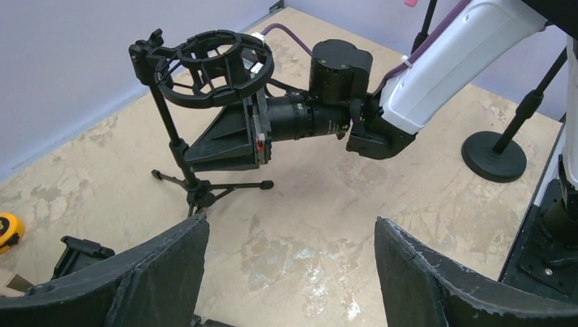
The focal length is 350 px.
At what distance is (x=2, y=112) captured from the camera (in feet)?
1.871

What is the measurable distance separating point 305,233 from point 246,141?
189mm

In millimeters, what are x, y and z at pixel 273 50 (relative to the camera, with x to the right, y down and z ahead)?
(-35, -260, 811)

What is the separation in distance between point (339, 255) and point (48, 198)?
1.511 feet

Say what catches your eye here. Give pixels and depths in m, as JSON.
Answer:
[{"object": "black tripod stand", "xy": [176, 139], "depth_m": 0.412}]

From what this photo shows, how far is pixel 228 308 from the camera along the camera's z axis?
457 millimetres

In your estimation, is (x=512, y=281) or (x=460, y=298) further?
(x=512, y=281)

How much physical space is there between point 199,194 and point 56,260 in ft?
0.719

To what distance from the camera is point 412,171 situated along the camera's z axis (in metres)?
0.589

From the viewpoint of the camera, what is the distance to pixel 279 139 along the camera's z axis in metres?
0.440

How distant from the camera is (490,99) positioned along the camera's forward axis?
27.65 inches

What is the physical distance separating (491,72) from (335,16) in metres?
0.400

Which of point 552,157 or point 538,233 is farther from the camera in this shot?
point 552,157

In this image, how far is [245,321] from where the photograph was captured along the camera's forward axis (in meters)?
0.445

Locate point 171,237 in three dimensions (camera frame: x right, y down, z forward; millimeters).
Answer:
(-37, 24, 113)

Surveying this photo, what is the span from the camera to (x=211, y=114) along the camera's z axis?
0.683m

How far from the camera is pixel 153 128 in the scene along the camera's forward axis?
26.03 inches

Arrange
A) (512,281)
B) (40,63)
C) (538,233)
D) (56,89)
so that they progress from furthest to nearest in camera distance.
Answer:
(56,89) > (40,63) > (538,233) > (512,281)
